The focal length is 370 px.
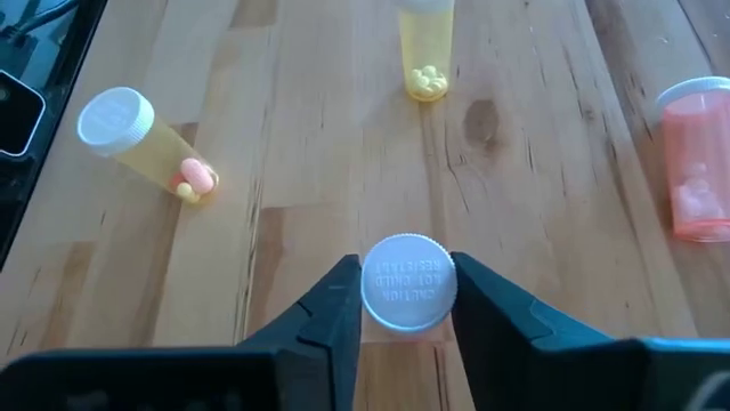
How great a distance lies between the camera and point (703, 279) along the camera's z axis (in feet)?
0.470

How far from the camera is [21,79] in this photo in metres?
0.218

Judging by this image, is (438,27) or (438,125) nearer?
(438,27)

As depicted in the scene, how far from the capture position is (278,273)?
168 millimetres

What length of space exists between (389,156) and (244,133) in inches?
3.22

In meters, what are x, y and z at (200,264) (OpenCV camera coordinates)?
(-0.082, 0.028, 0.174)

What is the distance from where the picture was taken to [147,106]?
14.0cm

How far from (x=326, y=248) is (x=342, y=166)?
4.3 centimetres

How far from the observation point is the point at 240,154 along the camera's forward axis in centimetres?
19.6

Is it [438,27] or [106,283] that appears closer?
[438,27]

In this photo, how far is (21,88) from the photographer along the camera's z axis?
203 millimetres

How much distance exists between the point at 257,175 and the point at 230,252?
1.64 inches

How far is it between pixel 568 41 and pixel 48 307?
0.296m

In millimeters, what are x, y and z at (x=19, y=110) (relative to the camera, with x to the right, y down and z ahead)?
(-195, -52, 202)

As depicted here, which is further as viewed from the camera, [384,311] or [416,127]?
[416,127]

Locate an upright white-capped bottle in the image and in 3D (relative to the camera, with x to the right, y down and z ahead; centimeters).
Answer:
(408,283), at (0.9, 2.0, 9.6)

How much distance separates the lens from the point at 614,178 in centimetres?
16.4

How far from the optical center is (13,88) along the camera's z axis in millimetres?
200
